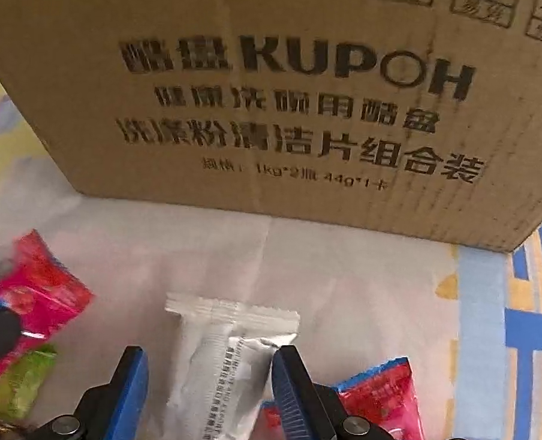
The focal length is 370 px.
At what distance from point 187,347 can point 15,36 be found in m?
0.122

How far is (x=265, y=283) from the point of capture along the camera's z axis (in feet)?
0.497

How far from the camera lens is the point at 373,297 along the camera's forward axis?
0.146 m

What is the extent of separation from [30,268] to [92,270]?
46 mm

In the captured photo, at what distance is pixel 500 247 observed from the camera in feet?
0.481

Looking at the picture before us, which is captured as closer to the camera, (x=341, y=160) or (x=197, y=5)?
(x=197, y=5)

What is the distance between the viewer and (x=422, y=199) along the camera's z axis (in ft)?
0.436

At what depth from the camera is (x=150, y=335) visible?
14.0 centimetres

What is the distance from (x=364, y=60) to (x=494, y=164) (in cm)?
5.8

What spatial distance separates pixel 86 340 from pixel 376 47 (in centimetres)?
15.3

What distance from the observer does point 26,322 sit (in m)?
0.104

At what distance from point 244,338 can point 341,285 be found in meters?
0.053

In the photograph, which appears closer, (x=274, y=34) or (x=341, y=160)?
(x=274, y=34)

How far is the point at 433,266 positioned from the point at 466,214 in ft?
0.097

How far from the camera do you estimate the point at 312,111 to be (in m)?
0.109

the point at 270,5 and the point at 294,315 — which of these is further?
the point at 294,315

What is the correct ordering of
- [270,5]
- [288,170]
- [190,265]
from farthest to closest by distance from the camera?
1. [190,265]
2. [288,170]
3. [270,5]

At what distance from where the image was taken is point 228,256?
159 mm

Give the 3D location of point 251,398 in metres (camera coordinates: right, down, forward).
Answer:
(-0.005, 0.058, 0.111)

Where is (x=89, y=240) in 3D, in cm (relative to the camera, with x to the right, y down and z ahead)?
(-9.0, 0.9, 16.8)

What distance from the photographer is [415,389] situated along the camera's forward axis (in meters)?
0.113

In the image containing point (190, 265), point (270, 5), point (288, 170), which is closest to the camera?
point (270, 5)

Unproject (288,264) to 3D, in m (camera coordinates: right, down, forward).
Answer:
(0.008, 0.018, 0.156)
